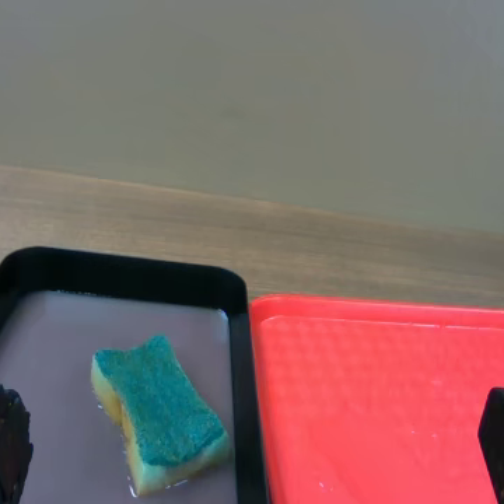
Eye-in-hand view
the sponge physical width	0.047m.
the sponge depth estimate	0.259m.
